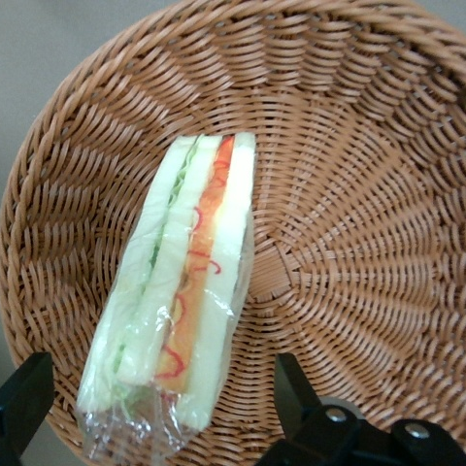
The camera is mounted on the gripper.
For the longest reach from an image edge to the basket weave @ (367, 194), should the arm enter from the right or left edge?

left

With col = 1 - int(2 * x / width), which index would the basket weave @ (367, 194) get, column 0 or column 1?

column 0

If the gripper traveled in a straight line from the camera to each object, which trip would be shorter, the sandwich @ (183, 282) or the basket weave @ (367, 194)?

the sandwich

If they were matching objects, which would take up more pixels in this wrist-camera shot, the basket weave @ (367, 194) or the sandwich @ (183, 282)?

the sandwich

